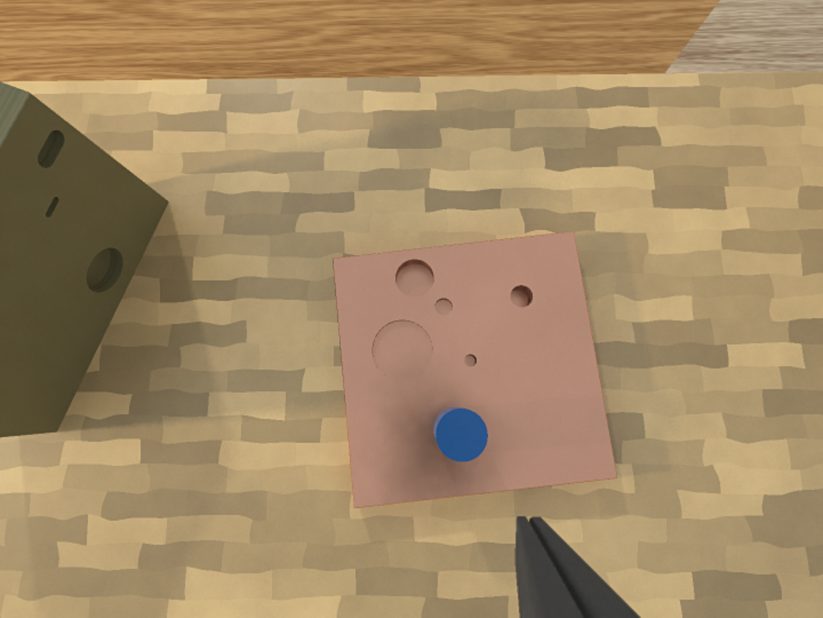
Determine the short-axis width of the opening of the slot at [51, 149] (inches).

0.4

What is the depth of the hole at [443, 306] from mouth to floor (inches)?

0.2

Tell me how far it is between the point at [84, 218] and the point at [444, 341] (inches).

9.3

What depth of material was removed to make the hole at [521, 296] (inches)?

0.6

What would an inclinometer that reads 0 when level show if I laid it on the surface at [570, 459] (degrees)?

0

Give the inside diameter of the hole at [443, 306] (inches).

0.5

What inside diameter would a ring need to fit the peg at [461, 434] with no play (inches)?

1.2

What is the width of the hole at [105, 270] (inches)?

1.3

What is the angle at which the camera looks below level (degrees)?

80

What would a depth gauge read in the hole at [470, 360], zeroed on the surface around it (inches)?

0.4

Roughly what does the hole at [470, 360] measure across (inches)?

0.3

